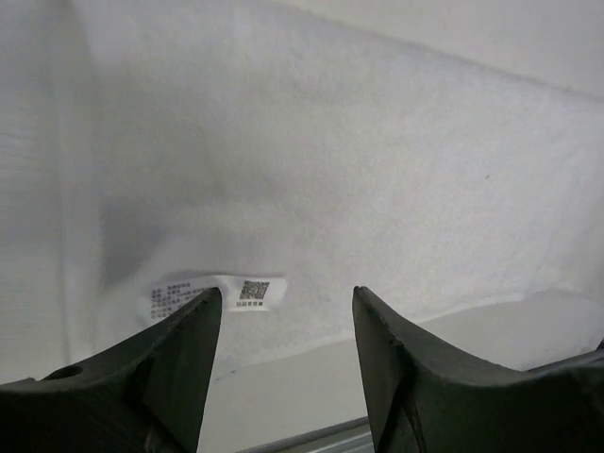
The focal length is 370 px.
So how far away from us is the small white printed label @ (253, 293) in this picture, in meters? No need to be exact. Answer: 0.22 m
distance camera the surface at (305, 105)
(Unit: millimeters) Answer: 189 mm
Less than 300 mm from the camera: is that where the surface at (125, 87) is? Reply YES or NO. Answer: YES
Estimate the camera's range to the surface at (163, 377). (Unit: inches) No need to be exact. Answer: 3 in
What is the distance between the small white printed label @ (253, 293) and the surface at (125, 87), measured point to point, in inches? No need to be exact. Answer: 5 in
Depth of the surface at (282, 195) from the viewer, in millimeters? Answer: 205 mm
